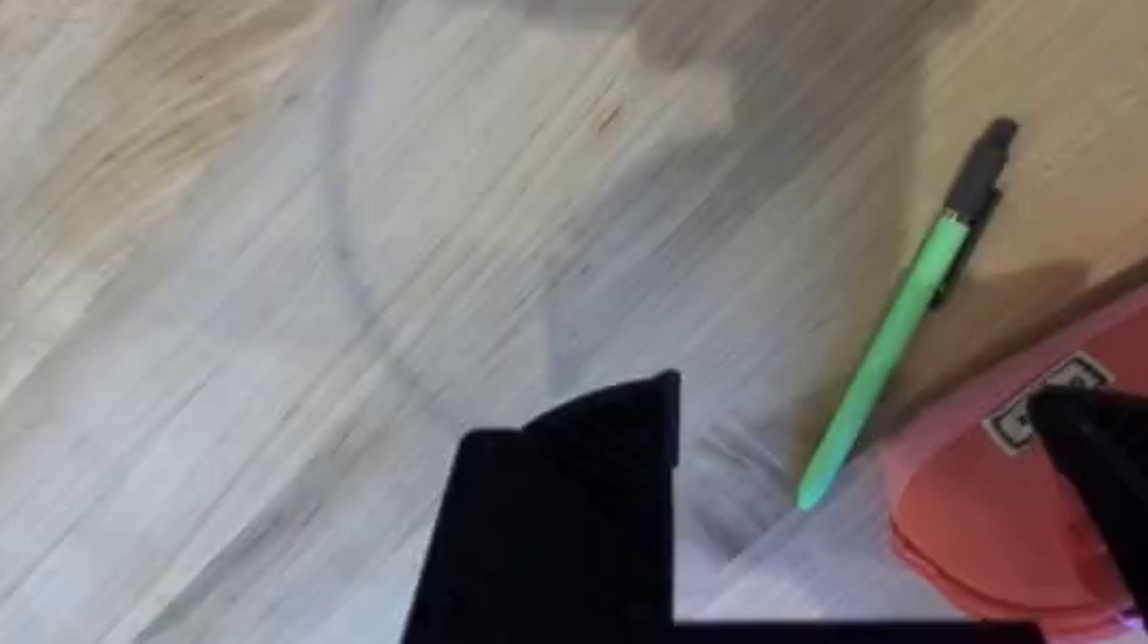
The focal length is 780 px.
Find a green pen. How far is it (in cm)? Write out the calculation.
Pixel: (890, 343)
Edges: (803, 508), (1012, 122)
Size in the image = sqrt((1012 - 803)**2 + (508 - 122)**2) = 439 px
True size ~ 14.7 cm
Depth = focal length * true size / size in the image = 780 * 14.7 / 439 = 26.1 cm
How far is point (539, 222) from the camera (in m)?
0.263
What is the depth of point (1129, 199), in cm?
25.8
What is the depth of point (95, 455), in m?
0.289
